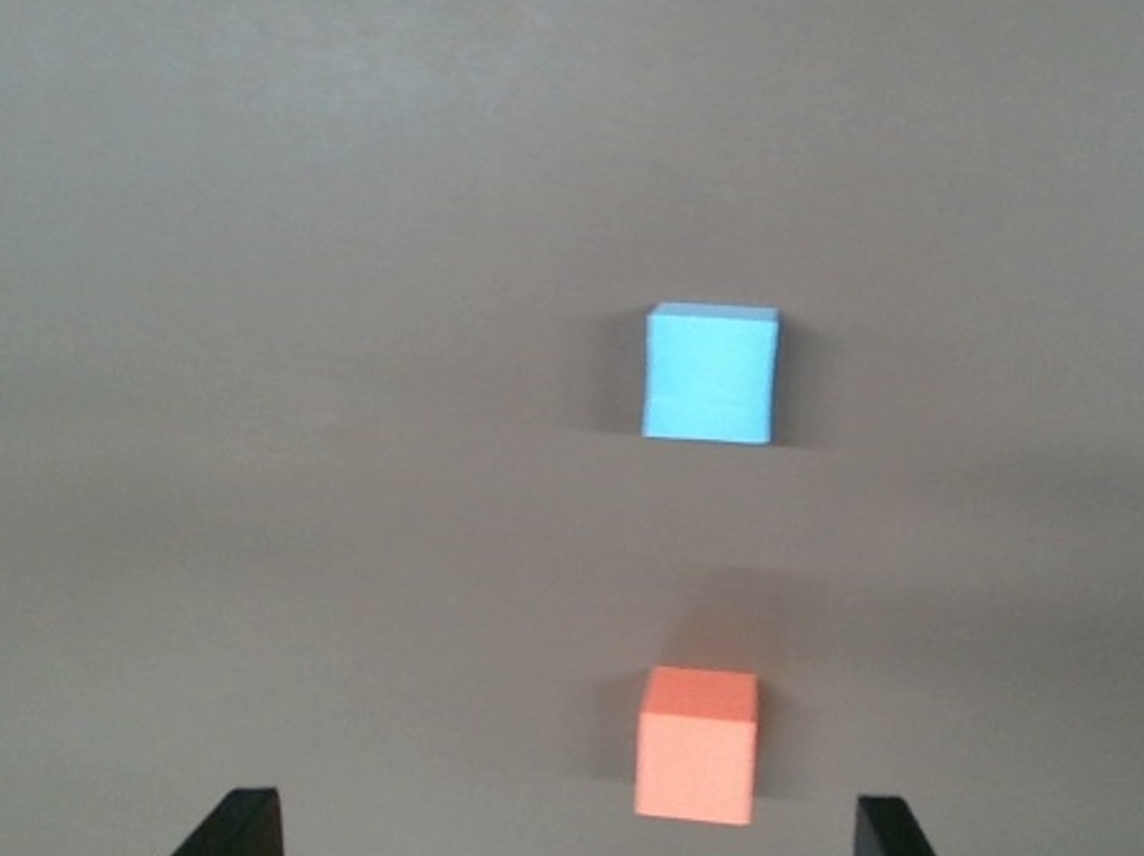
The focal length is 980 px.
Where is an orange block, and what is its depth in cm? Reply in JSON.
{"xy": [700, 715], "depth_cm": 53.2}
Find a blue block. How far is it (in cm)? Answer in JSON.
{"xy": [713, 354], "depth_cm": 47.2}
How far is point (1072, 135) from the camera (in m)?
0.483
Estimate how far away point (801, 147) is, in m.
0.499
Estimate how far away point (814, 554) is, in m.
0.552
